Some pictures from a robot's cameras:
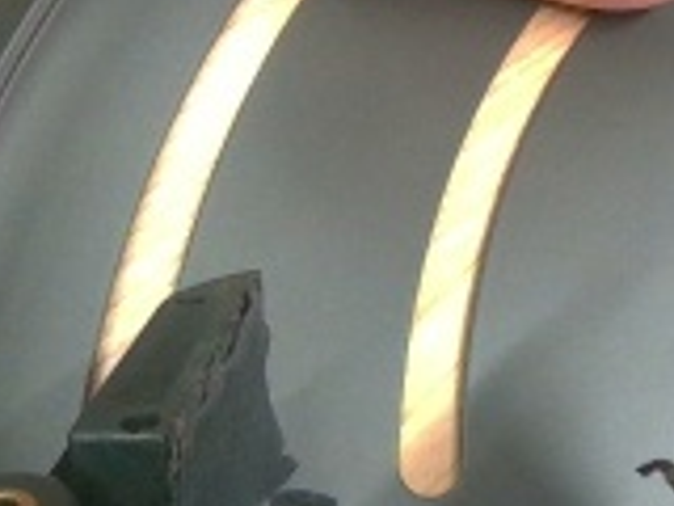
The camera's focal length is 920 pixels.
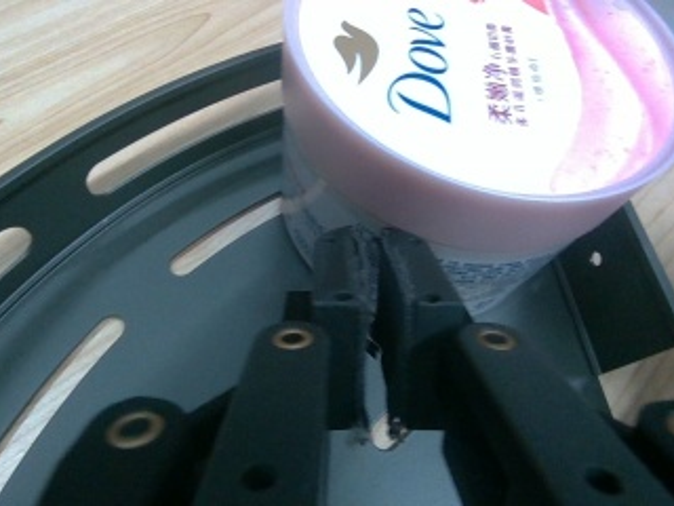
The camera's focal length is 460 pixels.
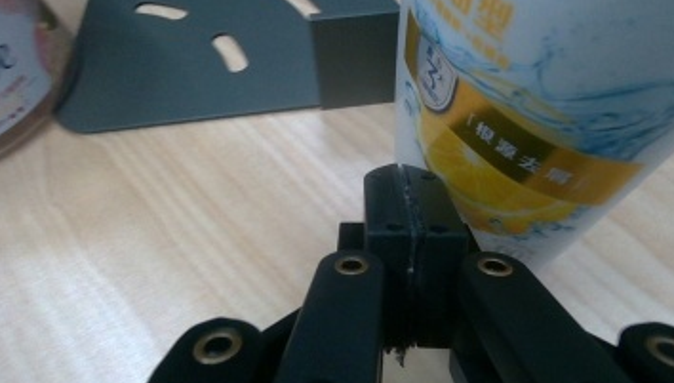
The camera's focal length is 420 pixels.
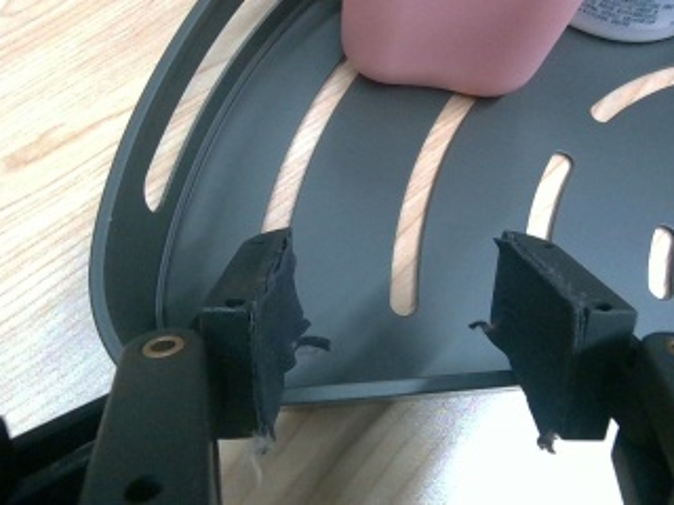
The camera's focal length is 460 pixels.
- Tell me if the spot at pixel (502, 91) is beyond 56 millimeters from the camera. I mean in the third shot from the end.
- Yes
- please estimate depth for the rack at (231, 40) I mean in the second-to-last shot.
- 174 millimeters
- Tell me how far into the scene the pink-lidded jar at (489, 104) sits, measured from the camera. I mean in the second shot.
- 96 millimeters
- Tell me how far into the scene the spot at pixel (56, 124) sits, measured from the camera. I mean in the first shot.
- 133 millimeters
